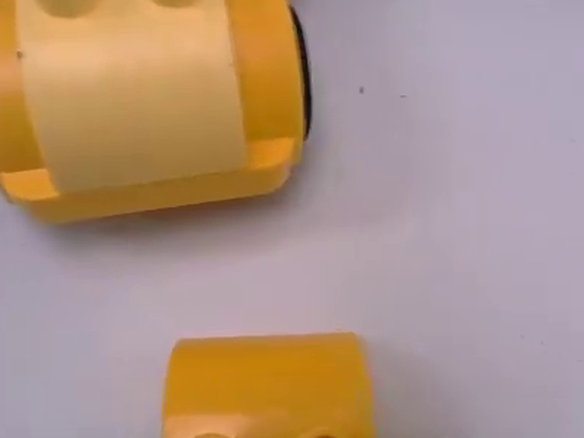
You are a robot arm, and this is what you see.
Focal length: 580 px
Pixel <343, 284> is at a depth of 4.5 in.
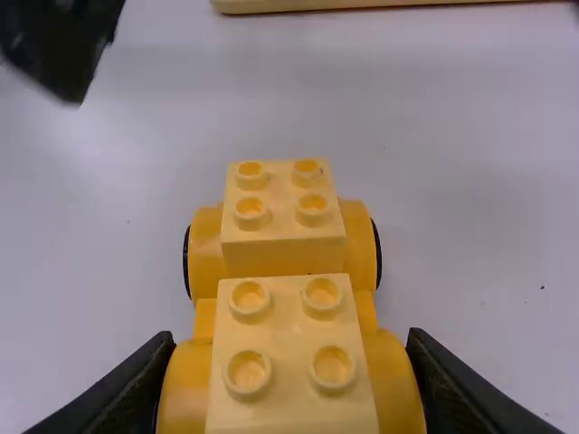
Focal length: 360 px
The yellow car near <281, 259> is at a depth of 3.8 in.
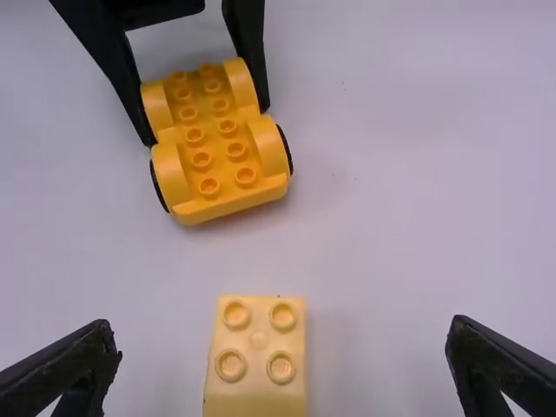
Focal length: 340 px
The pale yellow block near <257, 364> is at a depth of 4.3 in.
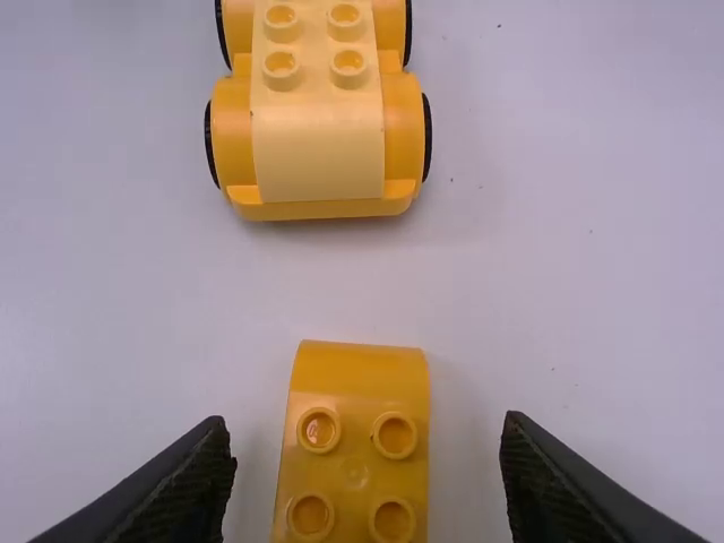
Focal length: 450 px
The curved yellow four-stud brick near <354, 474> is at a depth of 3.6 in.
